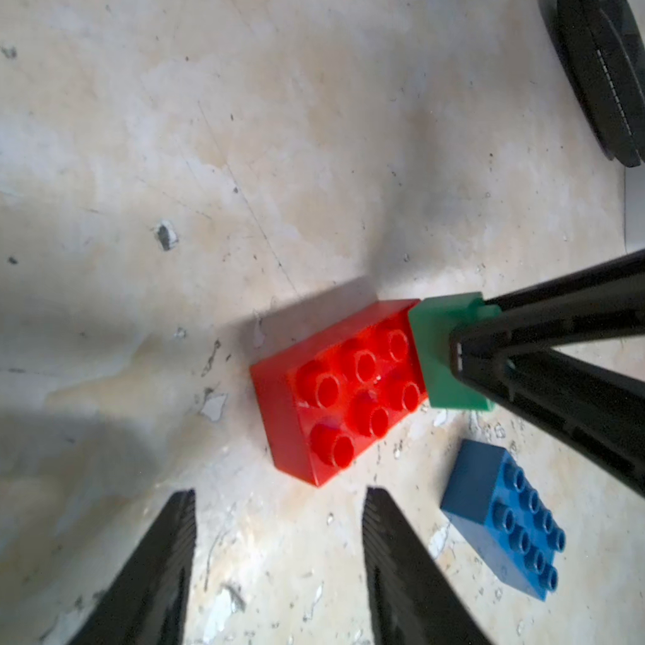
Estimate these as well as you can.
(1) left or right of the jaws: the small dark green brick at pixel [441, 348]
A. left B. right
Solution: B
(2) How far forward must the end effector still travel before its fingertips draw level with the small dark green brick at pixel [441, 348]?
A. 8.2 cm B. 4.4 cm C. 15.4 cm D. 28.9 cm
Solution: B
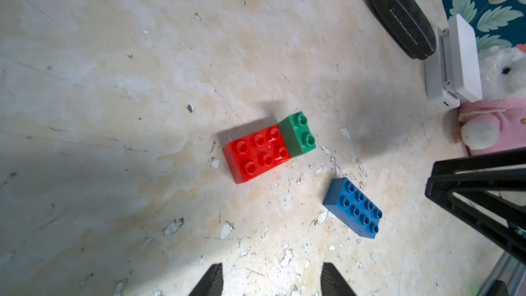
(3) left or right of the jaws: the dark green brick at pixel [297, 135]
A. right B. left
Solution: A
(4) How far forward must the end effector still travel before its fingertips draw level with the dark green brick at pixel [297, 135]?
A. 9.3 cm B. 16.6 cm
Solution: A
